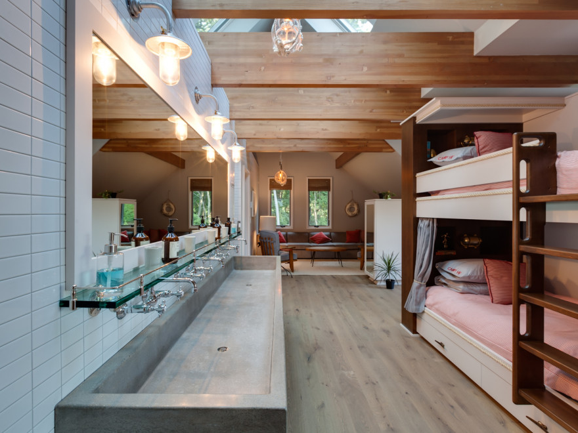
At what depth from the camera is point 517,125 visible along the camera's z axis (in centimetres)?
344

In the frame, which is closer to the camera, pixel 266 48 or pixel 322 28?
pixel 266 48

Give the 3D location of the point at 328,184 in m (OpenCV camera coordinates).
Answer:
(1.15, -0.95, 9.93)

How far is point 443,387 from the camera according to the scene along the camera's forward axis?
2524 mm

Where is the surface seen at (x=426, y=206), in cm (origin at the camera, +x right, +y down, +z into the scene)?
(134, -9, 331)

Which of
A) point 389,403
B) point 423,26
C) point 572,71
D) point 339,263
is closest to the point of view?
point 389,403

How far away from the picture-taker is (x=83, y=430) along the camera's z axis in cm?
86

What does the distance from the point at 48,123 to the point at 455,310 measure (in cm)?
299

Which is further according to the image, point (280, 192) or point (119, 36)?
point (280, 192)

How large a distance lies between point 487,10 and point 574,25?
1.00 metres

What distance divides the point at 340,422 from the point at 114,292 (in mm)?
1763

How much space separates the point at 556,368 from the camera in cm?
187

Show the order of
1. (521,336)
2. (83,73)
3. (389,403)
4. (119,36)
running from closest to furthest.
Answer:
(83,73) → (119,36) → (521,336) → (389,403)

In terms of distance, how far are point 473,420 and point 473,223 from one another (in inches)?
83.8

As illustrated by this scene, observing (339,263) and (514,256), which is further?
(339,263)

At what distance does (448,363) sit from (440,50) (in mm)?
2631

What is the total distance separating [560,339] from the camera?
1.97m

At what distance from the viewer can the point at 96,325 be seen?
104 cm

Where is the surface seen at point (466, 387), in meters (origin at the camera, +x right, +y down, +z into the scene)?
(1.33, 1.28, 2.53)

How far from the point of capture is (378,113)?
3959 millimetres

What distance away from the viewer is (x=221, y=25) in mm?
3568

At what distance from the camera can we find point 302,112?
394 centimetres

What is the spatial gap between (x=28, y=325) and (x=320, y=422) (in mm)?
1860
